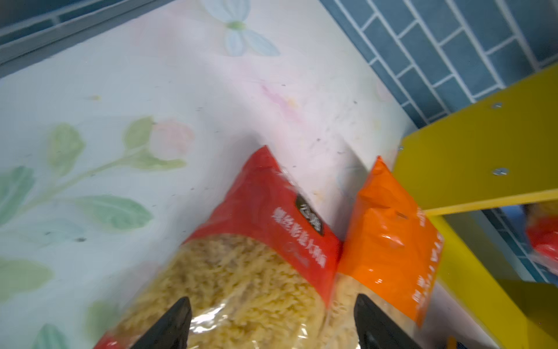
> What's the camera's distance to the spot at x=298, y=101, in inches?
It's roughly 11.9 inches from the lens.
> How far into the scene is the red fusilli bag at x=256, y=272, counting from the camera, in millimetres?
Approximately 159 millimetres.
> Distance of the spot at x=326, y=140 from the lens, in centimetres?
Depth: 30.9 centimetres.
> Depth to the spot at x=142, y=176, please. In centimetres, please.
I'd estimate 18.4 centimetres.
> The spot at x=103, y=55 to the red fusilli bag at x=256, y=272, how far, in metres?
About 0.245 metres.
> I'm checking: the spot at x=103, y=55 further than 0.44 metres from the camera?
no
